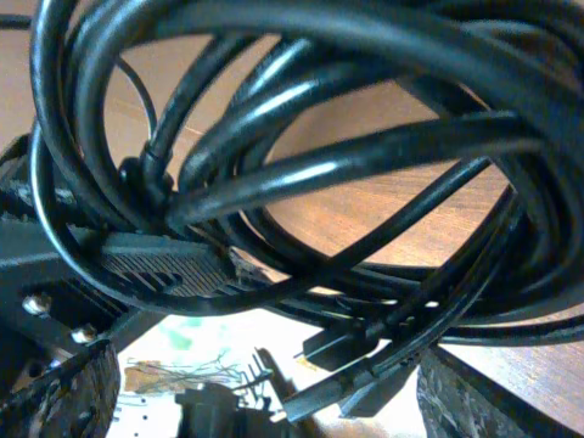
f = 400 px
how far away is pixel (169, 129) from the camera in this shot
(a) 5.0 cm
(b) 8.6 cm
(b)

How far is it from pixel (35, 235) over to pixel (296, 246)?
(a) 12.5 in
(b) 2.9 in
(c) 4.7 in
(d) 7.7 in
(b)

